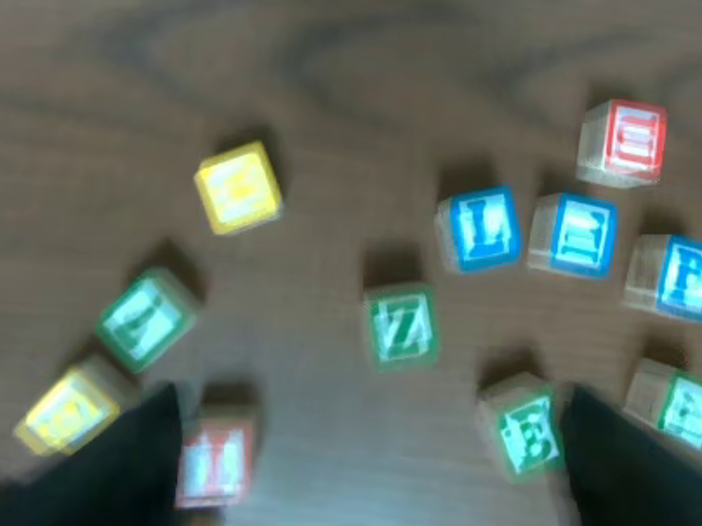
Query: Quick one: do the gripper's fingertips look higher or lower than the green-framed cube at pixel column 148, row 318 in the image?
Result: In the image, the gripper's fingertips appear lower than the green-framed cube at pixel column 148, row 318.
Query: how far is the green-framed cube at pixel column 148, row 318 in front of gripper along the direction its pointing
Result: Looks like 13.2 centimeters.
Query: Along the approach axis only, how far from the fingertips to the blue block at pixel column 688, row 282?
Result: 16.1 centimeters in the pointing direction.
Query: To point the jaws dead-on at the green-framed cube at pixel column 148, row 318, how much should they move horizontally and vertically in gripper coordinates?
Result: It's 9.6 centimeters to the left and 7.9 centimeters down in the gripper's frame.
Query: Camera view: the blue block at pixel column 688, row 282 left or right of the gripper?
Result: My answer: right.
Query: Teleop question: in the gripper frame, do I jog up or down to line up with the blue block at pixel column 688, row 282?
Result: In gripper coordinates, pointing straight at the blue block at pixel column 688, row 282 requires the gripper to move down.
